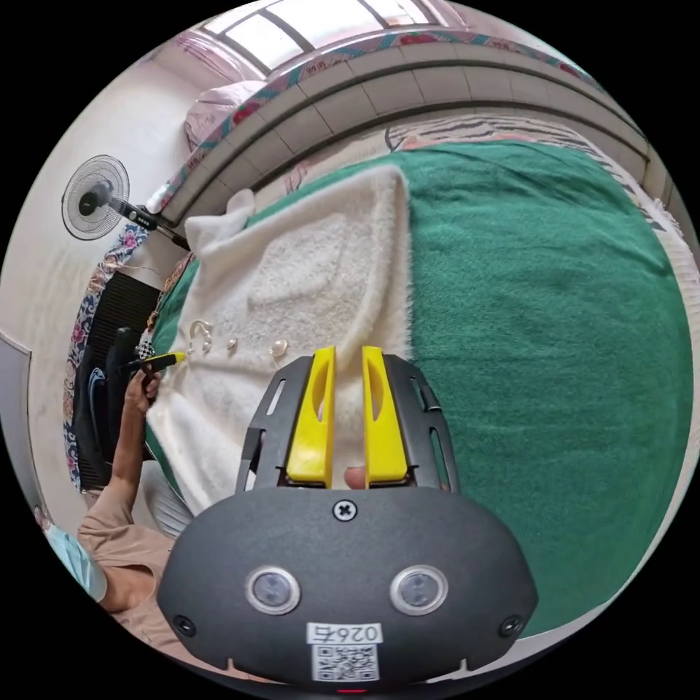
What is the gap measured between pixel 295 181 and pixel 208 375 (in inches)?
23.33

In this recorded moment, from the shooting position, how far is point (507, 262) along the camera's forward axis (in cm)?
17.3

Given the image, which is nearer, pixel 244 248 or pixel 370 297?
pixel 370 297

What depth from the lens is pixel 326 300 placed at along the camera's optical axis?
240mm

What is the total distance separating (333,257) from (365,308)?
0.345 ft

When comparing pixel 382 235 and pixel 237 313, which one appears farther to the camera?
pixel 237 313

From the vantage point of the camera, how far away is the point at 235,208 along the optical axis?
1.882 feet

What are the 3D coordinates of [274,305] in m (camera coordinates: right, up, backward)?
(-0.116, 0.071, -0.283)

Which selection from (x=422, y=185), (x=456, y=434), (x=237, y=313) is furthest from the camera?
(x=237, y=313)

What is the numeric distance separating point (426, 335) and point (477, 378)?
6.6cm

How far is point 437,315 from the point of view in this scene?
20.0 centimetres

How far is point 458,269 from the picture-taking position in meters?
0.199

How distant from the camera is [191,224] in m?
0.387

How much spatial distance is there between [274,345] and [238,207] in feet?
2.235

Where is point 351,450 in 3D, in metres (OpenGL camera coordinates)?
(-0.001, -0.086, -0.172)

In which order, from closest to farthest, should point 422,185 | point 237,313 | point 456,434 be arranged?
point 456,434
point 422,185
point 237,313

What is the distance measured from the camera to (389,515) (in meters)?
0.043

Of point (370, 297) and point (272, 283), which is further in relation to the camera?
point (272, 283)

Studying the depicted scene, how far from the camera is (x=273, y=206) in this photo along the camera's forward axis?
1.421 ft

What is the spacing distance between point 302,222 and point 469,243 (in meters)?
0.273

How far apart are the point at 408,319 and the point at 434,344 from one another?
0.120ft

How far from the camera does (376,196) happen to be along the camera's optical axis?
9.06 inches

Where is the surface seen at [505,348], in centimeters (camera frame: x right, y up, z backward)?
(14.4, 0.5, -16.2)
